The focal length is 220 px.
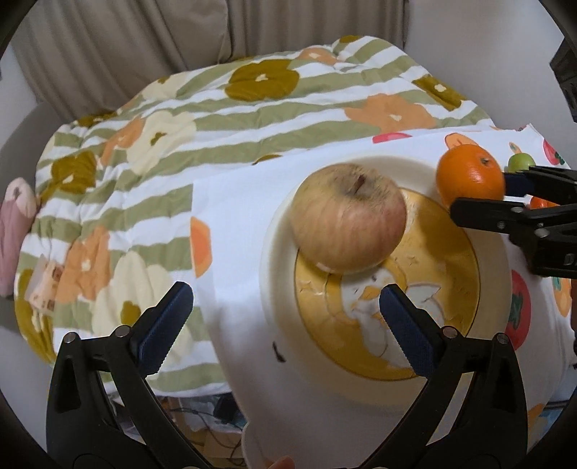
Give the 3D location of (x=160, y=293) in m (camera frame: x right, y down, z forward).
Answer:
(-0.248, 0.143, 0.368)

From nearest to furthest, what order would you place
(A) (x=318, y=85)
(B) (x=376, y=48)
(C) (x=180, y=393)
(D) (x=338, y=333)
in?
1. (D) (x=338, y=333)
2. (C) (x=180, y=393)
3. (A) (x=318, y=85)
4. (B) (x=376, y=48)

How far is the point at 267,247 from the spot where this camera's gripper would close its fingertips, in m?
0.024

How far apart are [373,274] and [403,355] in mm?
66

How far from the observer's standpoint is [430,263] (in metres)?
0.150

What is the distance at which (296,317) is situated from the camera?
136 mm

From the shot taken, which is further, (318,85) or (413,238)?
(318,85)

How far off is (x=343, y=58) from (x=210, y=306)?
1101 mm

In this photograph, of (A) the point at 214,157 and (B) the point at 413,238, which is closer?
(B) the point at 413,238

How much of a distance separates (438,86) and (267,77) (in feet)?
2.219

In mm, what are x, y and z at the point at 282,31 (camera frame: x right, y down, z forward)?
(-19, -971, 834)

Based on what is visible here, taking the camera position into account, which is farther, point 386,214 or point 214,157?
point 214,157

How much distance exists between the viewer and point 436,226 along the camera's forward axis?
16.4cm

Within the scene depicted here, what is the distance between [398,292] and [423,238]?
9.2cm

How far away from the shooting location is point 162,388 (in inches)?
12.03

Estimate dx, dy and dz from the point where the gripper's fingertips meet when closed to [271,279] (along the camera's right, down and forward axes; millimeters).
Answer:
(-9, 1, 2)

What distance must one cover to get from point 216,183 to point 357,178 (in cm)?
16.3

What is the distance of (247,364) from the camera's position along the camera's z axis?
129 mm

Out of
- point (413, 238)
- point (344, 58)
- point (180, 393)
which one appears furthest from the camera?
point (344, 58)

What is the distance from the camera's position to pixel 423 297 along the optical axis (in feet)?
0.452

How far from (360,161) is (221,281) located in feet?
0.491

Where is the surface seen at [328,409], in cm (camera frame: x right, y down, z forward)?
(2.9, 12.8, 10.8)

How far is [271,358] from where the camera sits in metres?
0.131

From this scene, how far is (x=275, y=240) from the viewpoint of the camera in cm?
14.5

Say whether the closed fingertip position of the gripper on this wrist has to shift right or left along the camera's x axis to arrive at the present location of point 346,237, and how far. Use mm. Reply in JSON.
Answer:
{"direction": "right", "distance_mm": 30}

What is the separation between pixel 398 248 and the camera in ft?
0.526

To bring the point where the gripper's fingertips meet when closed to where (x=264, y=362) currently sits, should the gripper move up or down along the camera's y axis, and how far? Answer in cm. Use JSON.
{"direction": "down", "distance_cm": 6.3}
